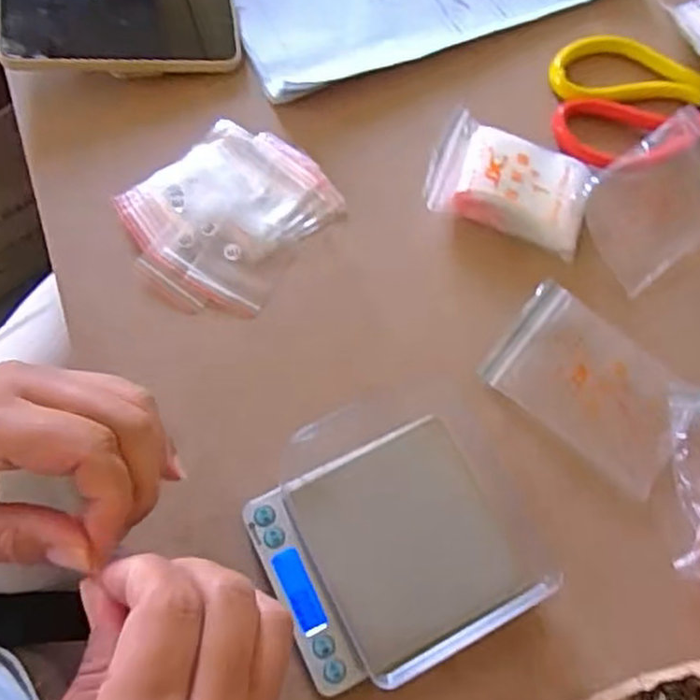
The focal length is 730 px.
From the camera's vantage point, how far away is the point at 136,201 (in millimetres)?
466

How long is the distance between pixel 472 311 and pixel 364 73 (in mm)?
190

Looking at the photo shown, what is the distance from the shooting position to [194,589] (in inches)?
9.13

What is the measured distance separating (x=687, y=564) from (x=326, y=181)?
0.32 metres

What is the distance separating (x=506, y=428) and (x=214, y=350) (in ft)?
0.60

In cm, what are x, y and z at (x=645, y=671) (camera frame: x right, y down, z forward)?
(15.7, 16.9, 39.1)

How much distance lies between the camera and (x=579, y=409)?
1.424ft

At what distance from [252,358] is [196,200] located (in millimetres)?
112

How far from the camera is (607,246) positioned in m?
0.47

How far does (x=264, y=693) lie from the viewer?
23.9cm

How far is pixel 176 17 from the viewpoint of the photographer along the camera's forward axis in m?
0.50

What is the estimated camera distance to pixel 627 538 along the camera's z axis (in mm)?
414

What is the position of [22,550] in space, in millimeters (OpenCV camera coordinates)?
(-111, 67, 250)

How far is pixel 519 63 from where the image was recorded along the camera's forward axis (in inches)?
20.18

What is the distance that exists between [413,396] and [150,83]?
285 mm

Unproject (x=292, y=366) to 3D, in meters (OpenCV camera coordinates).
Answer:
(-0.035, 0.009, 0.444)

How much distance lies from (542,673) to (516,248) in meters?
0.24

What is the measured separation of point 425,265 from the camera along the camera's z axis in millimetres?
459
